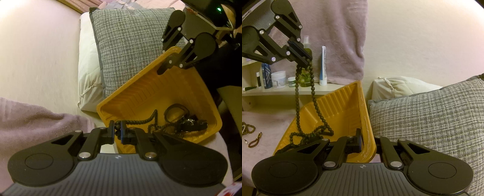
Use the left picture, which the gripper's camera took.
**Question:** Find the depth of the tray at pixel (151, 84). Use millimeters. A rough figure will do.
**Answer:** 274 millimetres

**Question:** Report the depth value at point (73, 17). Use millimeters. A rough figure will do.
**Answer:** 1071 millimetres

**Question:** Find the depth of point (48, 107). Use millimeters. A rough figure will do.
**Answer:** 332 millimetres

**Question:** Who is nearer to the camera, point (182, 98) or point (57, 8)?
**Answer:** point (182, 98)

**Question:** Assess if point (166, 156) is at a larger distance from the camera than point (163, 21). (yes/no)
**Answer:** no

